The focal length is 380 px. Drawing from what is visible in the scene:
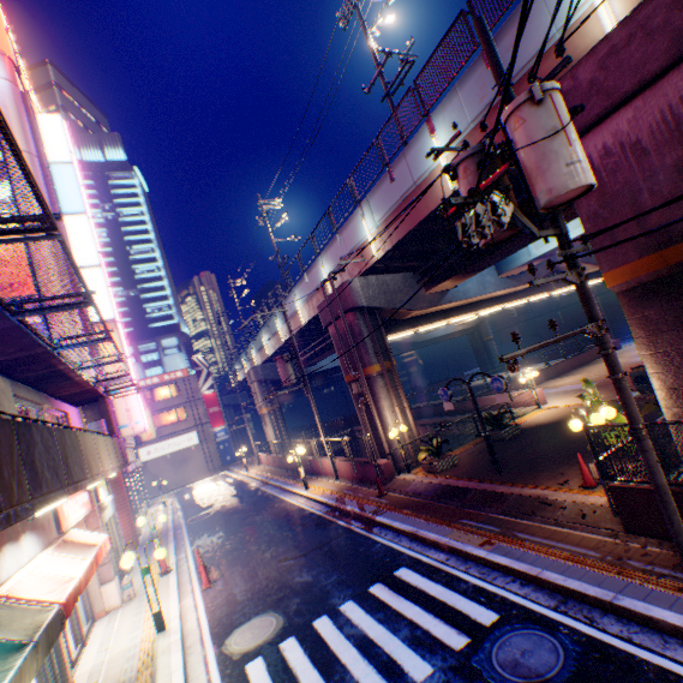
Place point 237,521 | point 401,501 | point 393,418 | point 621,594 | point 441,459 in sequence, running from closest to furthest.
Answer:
point 621,594 → point 401,501 → point 441,459 → point 393,418 → point 237,521

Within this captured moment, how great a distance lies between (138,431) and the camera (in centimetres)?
2223

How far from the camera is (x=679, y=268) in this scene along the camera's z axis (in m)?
7.14

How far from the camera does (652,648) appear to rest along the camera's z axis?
5075mm

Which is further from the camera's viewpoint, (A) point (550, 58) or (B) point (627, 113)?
(A) point (550, 58)

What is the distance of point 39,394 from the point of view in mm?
11591

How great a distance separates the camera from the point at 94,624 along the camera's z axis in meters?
11.6

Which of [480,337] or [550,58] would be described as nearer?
[550,58]

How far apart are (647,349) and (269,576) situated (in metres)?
11.6

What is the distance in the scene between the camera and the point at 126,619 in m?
11.2

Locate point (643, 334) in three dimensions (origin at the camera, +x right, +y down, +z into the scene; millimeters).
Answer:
(6296, -141, 7896)

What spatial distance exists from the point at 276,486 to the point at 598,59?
24.4 meters

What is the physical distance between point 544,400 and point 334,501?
13118 millimetres

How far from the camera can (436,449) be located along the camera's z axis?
1533 cm

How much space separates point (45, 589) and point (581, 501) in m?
10.9

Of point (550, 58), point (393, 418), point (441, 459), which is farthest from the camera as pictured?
point (393, 418)

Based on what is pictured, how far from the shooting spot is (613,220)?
7886mm

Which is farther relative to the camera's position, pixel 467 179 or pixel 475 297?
pixel 475 297

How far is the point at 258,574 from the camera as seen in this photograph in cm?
1190

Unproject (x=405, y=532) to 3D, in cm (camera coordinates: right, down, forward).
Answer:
(189, 564, 1116)

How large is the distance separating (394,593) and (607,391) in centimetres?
1669

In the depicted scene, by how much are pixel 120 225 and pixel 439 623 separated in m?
84.8

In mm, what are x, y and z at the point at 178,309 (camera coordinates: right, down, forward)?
(-31386, -6148, 74748)
